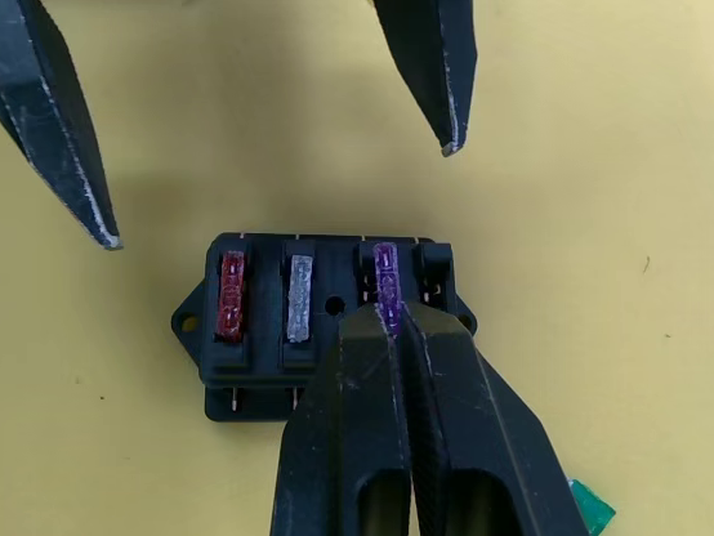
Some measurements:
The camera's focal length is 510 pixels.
State how much farther from the camera point (255, 120) is than the purple fuse located at (383, 269). Use cm. Answer: About 3.9 centimeters
Depth of point (520, 465) from the viewer? Use cm. Answer: About 6.1 centimeters
Report the depth value at point (398, 532). Use cm. Answer: About 6.1 centimeters
What is the true 3D distance from the purple fuse located at (383, 269) to point (404, 523)? Use cm. Answer: About 6.6 centimeters
Estimate how far point (255, 120) lies from point (460, 72) in the physical scene. Use cm. Answer: About 7.5 centimeters
What distance is point (306, 213) from the camera at? Use cm. Answer: About 15.2 centimeters
Quick one: depth of point (404, 523)? Use cm. Answer: About 6.1 centimeters
Hey, which is nearer the camera, point (460, 72) or point (602, 525)? Answer: Point (460, 72)
